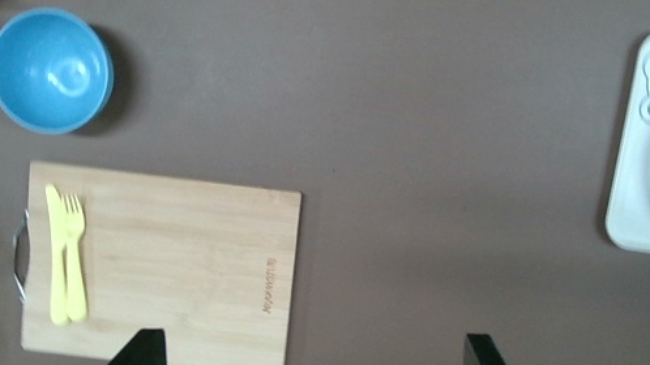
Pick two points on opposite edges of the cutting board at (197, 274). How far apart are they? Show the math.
True size ≈ 32.5 cm
Endpoints: (30, 255), (291, 286)
Size in pixels = sqrt((291 - 30)^2 + (286 - 255)^2) = 263 px
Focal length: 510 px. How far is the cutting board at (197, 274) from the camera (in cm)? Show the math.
Depth = focal length * true size / size in pixels = 510 * 32.5 / 263 = 63.0 cm
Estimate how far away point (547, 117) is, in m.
0.611
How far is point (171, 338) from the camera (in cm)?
62.6
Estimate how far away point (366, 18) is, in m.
0.601
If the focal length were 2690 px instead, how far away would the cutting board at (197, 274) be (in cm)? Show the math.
Depth = focal length * true size / size in pixels = 2690 * 32.5 / 263 = 332.4 cm
